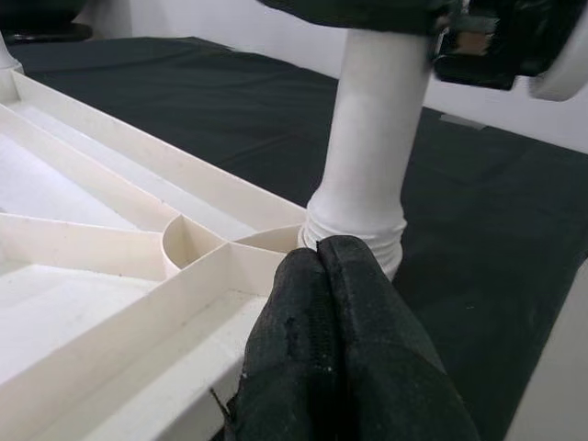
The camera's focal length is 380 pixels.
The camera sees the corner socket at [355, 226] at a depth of 17 cm.
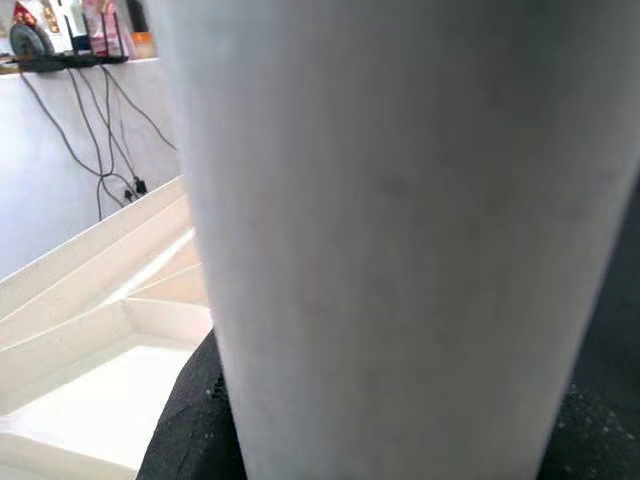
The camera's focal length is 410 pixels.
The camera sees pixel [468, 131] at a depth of 4 cm.
